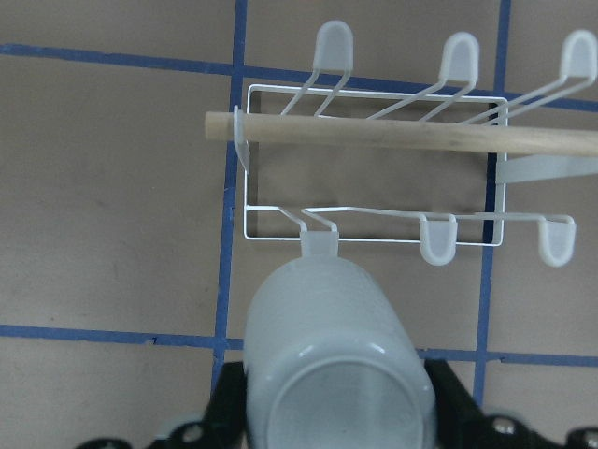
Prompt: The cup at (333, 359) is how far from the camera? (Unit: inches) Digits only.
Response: 4.7

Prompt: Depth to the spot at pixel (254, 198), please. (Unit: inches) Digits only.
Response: 15.0

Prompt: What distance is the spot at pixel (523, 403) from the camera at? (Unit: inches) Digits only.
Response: 15.9

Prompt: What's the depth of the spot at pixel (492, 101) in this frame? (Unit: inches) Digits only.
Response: 15.5

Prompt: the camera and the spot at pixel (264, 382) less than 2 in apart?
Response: Nope

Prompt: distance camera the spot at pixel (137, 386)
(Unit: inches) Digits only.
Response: 14.9

